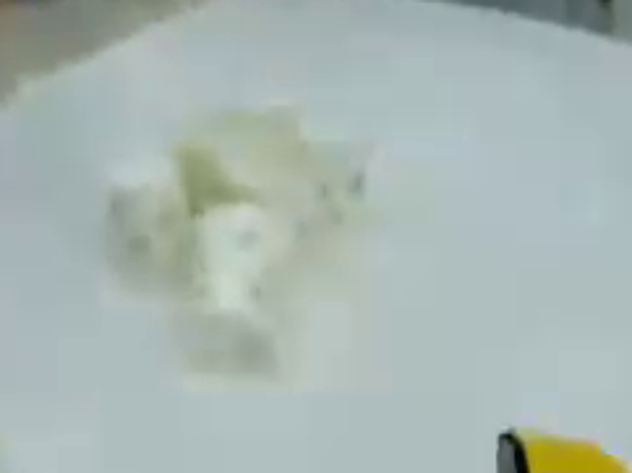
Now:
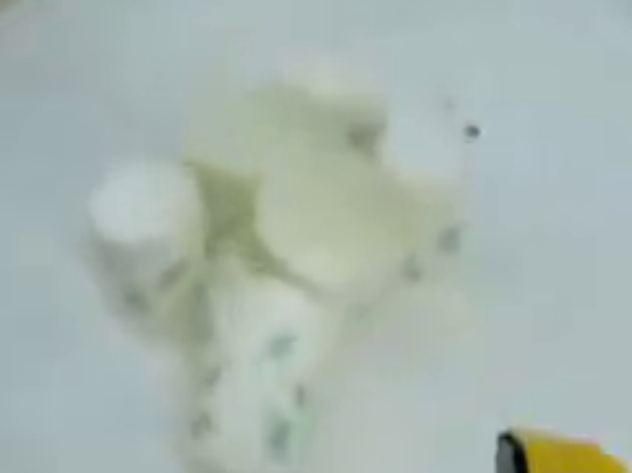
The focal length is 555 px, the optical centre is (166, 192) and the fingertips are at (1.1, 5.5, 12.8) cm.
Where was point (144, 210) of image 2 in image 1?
[144, 174]
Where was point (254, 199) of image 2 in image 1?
[219, 159]
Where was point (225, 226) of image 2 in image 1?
[203, 195]
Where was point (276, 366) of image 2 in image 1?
[247, 253]
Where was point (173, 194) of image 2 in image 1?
[163, 166]
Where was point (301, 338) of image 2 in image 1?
[263, 233]
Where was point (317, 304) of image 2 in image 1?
[271, 211]
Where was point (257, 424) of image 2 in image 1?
[239, 280]
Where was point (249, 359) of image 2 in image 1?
[226, 249]
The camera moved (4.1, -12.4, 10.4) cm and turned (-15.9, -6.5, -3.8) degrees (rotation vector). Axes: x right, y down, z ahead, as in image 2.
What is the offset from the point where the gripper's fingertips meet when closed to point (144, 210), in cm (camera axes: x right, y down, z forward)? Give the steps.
In image 1: (144, 174)
Lens distortion: small
Corrected for the turn = (144, 174) rotated by (15.9, 6.5, 3.8) degrees = (215, 15)
Parallax in y = 15 - 210 = -195 px
Pixels from centre = 15 - 192 = -177 px
Depth = (focal length * move down - pixels from centre * move ahead) / parallax = (555 * (-12.4) - (-177) * 10.4) / (-195) = (-6882 - (-1840.8)) / (-195) = -5041.2 / (-195) = 25.9 cm
Right of the camera = (x - centre x) * depth / focal length = (144 - 166) * 25.9 / 555 = -1.0 cm
Down from the camera = (y - centre y) * depth / focal length = (210 - 192) * 25.9 / 555 = 0.8 cm
From the fingertips = (right, down, depth) - fingertips = (-1.0, 0.8, 25.9) - (1.1, 5.5, 12.8) = (-2.1, -4.7, 13.1) cm
Would closing now pinch that exact spot? no
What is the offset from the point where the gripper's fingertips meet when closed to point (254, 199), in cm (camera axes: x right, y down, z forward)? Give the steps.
In image 1: (219, 159)
Lens distortion: small
Corrected for the turn = (219, 159) rotated by (15.9, 6.5, 3.8) degrees = (296, 2)
Parallax in y = 2 - 199 = -197 px
Pixels from centre = 2 - 192 = -190 px
Depth = (focal length * move down - pixels from centre * move ahead) / parallax = (555 * (-12.4) - (-190) * 10.4) / (-197) = (-6882 - (-1976)) / (-197) = -4906 / (-197) = 24.9 cm
Right of the camera = (x - centre x) * depth / focal length = (254 - 166) * 24.9 / 555 = 3.9 cm
Down from the camera = (y - centre y) * depth / focal length = (199 - 192) * 24.9 / 555 = 0.3 cm
From the fingertips = (right, down, depth) - fingertips = (3.9, 0.3, 24.9) - (1.1, 5.5, 12.8) = (2.8, -5.2, 12.1) cm
Would closing now pinch that exact spot? no
